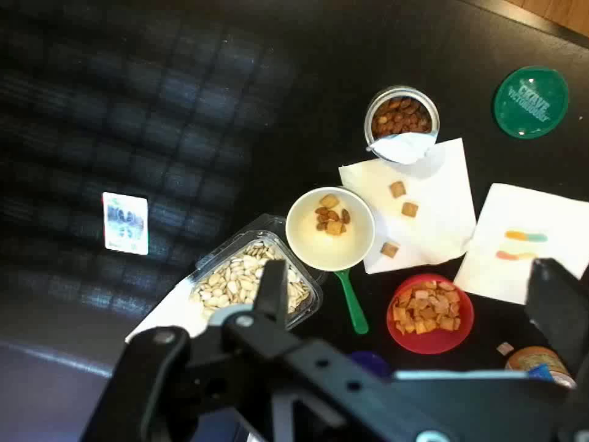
- Could you estimate how far the spot at (213, 266) is from the camera? Tell me briefly.
- The depth of the spot at (213, 266) is 66.9 centimeters.
- Estimate the camera's range to the cream bowl at (331, 252). Answer in a sentence.
- From the viewpoint of this photo, the cream bowl at (331, 252) is 62.0 centimeters away.
- Depth check: which is nearer the camera, the green spoon at (351, 302) or the spot at (50, 402)? Answer in a sentence.
- In the depth comparison of the green spoon at (351, 302) and the spot at (50, 402), the closer one is the green spoon at (351, 302).
- Which sits in front relative to the camera, the spot at (225, 231) or the spot at (483, 34)? Answer in a sentence.
- For the spot at (225, 231) versus the spot at (483, 34), closer to the camera is the spot at (483, 34).
- Range to the spot at (314, 167)? Answer in a sentence.
- Along the camera's viewing axis, the spot at (314, 167) is 61.2 centimeters out.
